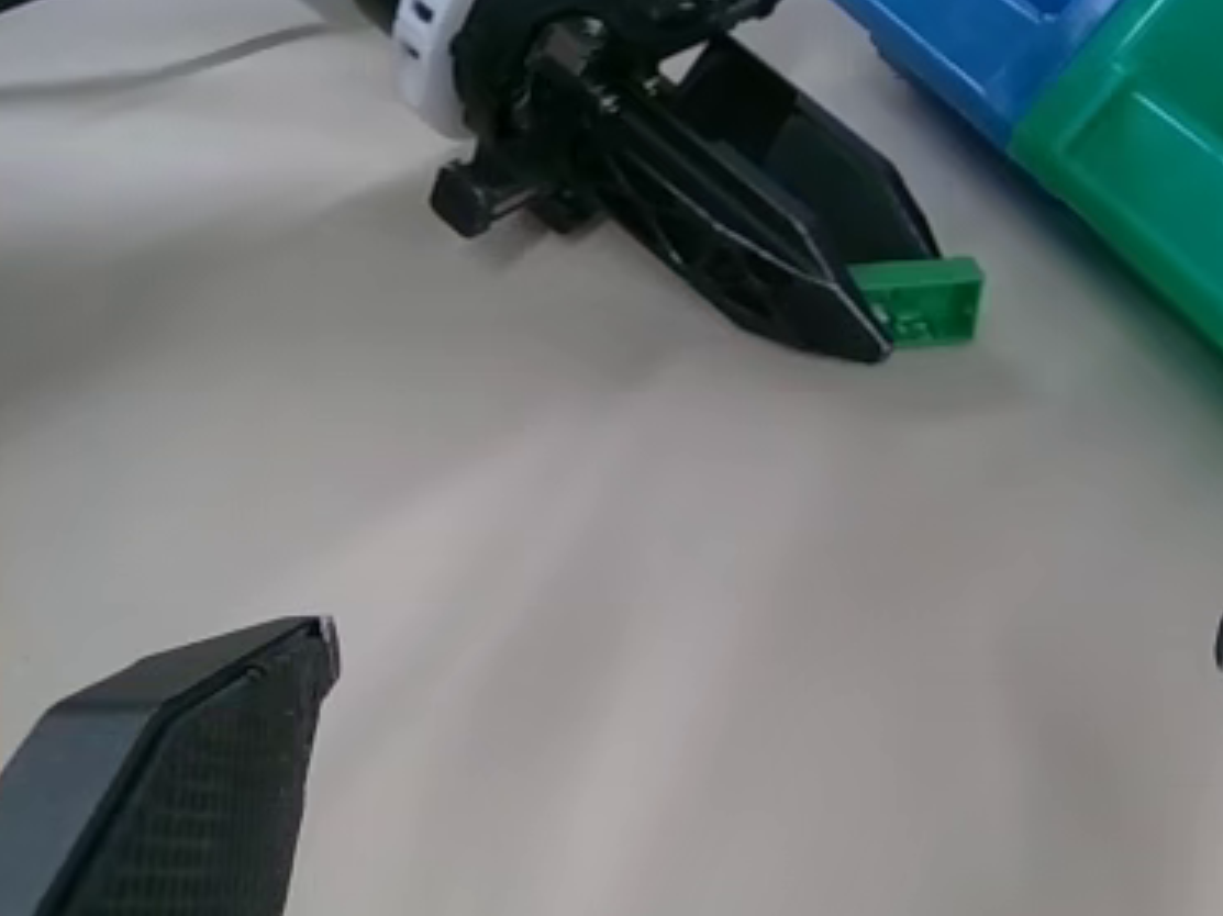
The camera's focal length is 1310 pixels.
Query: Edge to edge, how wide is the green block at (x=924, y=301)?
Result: 2.3 cm
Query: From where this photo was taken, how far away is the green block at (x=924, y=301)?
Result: 26.7 cm
